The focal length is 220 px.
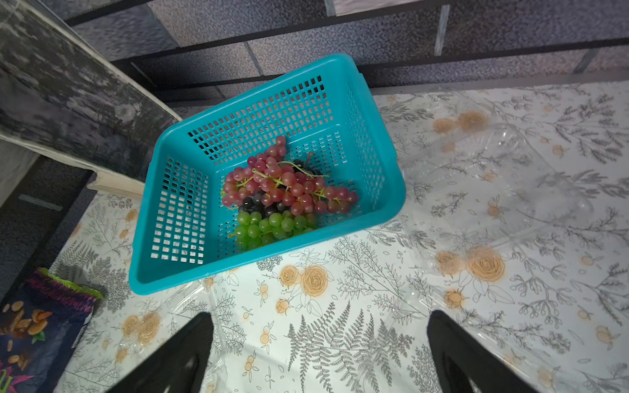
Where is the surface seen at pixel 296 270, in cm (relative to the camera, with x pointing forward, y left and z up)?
(33.1, 3.1, -10.0)

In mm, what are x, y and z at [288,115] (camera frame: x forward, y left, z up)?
(389, 51, 136)

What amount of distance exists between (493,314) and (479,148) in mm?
209

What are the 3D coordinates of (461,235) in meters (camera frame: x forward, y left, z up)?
(0.286, -0.187, -0.046)

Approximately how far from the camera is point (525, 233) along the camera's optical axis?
0.27 metres

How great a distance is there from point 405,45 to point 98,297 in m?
0.69

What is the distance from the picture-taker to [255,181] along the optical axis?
0.39 m

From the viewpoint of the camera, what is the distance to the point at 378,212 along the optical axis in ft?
0.72

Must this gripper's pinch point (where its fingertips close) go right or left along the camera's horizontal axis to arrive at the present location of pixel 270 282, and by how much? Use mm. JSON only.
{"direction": "left", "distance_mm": 72}

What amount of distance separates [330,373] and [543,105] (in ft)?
1.49

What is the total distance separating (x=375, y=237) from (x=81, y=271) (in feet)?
1.98

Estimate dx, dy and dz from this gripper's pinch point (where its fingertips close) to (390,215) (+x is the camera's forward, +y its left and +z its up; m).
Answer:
(0.122, -0.072, 0.034)

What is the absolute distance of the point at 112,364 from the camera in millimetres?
355

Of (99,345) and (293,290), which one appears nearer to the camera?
(293,290)

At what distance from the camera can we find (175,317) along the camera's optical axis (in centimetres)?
35.7

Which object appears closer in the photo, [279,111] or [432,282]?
[432,282]

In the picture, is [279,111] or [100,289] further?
[100,289]

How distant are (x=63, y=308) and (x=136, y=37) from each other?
1.753 ft

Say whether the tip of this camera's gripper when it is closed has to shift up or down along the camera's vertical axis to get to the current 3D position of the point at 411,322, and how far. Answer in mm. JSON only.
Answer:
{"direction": "down", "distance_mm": 88}

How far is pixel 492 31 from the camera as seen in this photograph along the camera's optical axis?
33.7 centimetres

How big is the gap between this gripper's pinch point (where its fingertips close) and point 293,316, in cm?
23.7

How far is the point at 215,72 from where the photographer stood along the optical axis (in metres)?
0.53

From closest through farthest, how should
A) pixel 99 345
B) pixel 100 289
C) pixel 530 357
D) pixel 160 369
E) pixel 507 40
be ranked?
pixel 160 369
pixel 530 357
pixel 507 40
pixel 99 345
pixel 100 289

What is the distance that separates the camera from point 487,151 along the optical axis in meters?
0.32

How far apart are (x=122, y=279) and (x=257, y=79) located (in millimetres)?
477

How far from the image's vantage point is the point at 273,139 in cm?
42.2

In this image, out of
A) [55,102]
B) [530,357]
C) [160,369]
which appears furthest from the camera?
[55,102]
